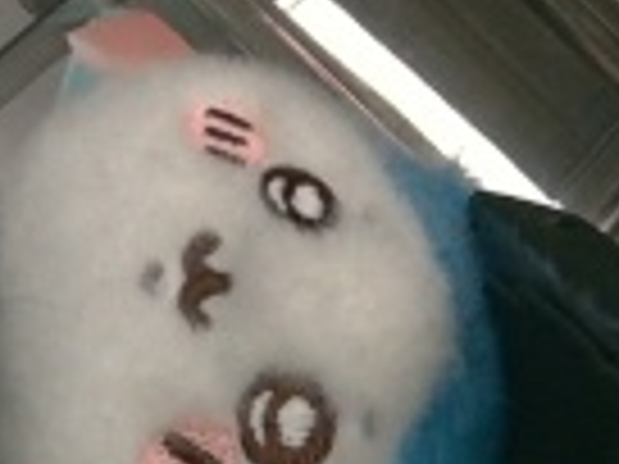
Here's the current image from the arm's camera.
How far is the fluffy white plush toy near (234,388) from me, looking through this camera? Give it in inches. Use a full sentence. The camera's distance to the fluffy white plush toy near (234,388) comes out to 2.7 inches.
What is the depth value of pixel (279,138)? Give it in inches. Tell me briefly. The photo places pixel (279,138) at a depth of 3.1 inches.
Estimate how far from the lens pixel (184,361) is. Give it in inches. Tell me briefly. The z-distance from the camera to pixel (184,361) is 2.6 inches.
